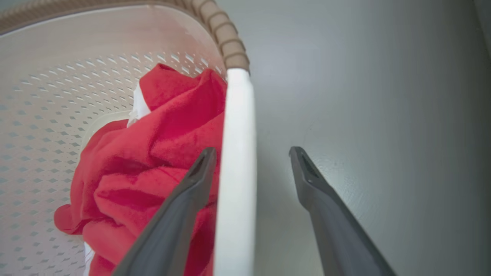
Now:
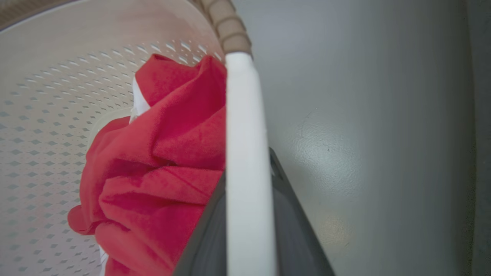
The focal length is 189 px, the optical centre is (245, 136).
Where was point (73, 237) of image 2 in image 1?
[56, 236]
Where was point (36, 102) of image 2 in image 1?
[36, 98]
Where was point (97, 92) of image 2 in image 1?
[97, 93]
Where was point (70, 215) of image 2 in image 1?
[56, 214]
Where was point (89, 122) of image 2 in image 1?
[85, 122]
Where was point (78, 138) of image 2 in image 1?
[72, 137]
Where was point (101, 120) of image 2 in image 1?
[98, 121]
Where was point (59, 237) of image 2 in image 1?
[43, 235]
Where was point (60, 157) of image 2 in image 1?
[53, 155]
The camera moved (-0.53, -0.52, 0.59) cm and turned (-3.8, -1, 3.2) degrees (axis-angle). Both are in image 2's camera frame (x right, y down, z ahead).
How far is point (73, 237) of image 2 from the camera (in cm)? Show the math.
In image 1: (56, 236)
Lens distortion: too large to triangulate
Estimated depth ≈ 21.7 cm
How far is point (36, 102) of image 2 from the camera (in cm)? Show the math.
In image 1: (36, 98)
Lens distortion: too large to triangulate
Estimated depth ≈ 19.1 cm
